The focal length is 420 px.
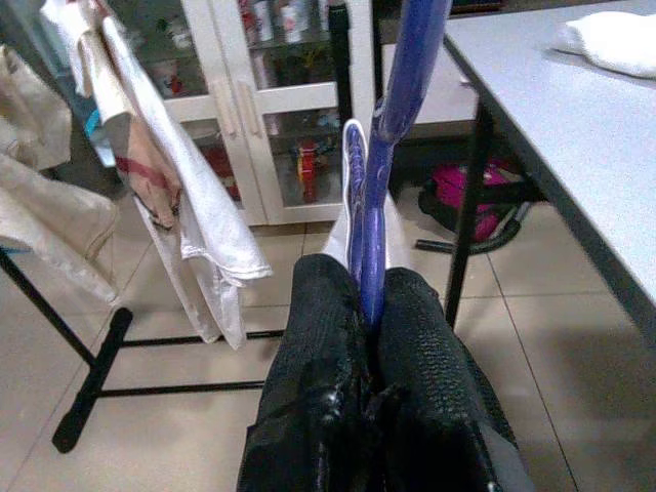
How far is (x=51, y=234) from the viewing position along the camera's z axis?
24.52 inches

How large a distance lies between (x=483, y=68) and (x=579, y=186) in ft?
0.682

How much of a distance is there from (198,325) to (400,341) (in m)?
0.742

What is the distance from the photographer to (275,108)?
3.663ft

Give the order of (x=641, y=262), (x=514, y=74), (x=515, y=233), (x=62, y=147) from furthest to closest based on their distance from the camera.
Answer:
1. (x=515, y=233)
2. (x=62, y=147)
3. (x=514, y=74)
4. (x=641, y=262)

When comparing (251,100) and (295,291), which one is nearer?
(295,291)

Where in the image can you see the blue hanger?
[382, 163]

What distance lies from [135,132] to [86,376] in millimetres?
894

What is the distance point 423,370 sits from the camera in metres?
0.061

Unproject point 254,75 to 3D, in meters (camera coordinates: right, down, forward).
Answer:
(-0.181, -0.422, 1.065)

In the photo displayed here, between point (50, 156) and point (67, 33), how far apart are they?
1.641ft

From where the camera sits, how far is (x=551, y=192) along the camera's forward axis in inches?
9.82

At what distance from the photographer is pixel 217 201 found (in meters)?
0.545

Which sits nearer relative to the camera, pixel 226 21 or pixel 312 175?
pixel 226 21

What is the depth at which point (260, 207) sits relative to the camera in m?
1.336

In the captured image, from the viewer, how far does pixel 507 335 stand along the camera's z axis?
3.286 ft

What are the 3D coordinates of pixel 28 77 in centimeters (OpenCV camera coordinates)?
(-56.0, -30.6, 78.4)

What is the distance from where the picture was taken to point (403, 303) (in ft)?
0.241
